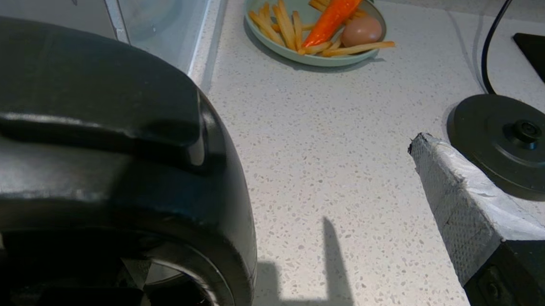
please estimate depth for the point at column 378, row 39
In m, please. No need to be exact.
Somewhere near 0.42m.
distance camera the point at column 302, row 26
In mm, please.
435mm, roughly.
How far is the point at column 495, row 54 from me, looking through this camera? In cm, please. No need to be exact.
I'd say 47cm.
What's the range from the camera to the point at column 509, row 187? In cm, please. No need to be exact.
About 32cm.
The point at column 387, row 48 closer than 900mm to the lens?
yes
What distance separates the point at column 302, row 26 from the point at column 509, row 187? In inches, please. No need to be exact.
Around 12in.
